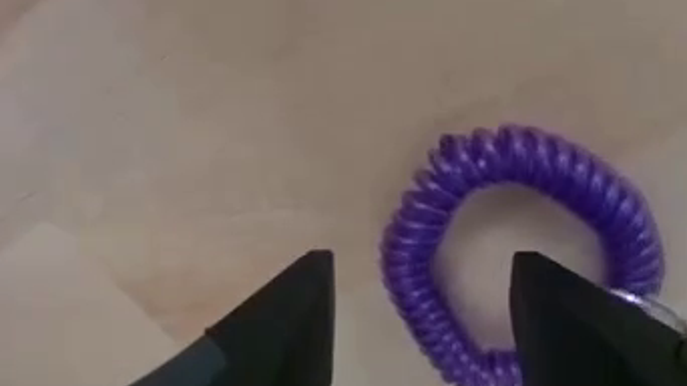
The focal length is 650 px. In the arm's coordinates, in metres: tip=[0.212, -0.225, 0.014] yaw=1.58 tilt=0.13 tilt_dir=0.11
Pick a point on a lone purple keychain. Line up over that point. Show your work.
Lone purple keychain: pixel (416, 236)
Where the gripper would land: (428, 243)
Gap right in the image ≈ -0.003 m
Gap up in the image ≈ 0.001 m
Image right, in the arm's axes = (cos(yaw), sin(yaw)) = (cos(1.58), sin(1.58)) = (-0.009, 1.000)
Image up, in the arm's axes = (-sin(yaw), cos(yaw)) = (-1.000, -0.009)
Move = gap right · image right + gap up · image up = -0.003 · (-0.009, 1.000) + 0.001 · (-1.000, -0.009) = (-0.001, -0.003) m
Goal = tip + move = (0.212, -0.225) + (-0.001, -0.003) = (0.211, -0.228) m
Length of the move = √((-0.001)² + (-0.003)²) = 0.003 m
Lined up already (within 0.02 m)? 0.003 < 0.02, so yes
